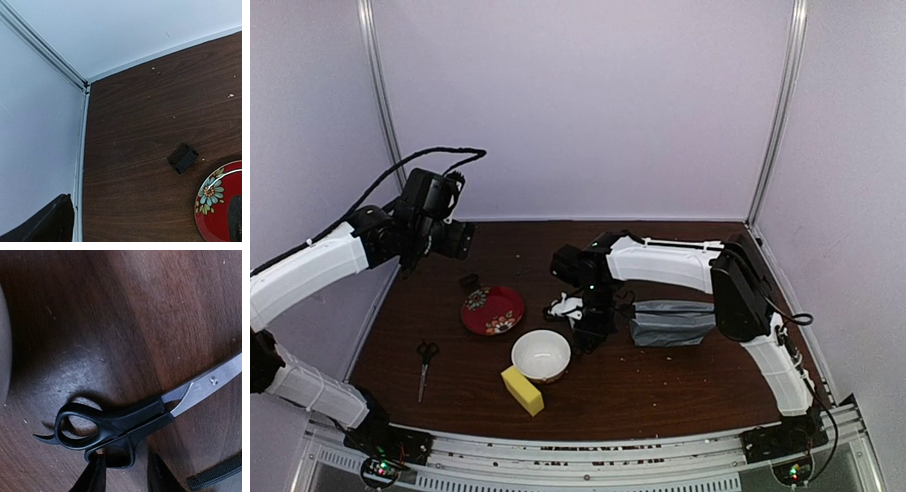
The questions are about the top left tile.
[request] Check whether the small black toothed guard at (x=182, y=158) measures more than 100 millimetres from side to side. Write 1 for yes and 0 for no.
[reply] 0
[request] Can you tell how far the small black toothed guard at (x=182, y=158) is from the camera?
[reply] 14.0 inches
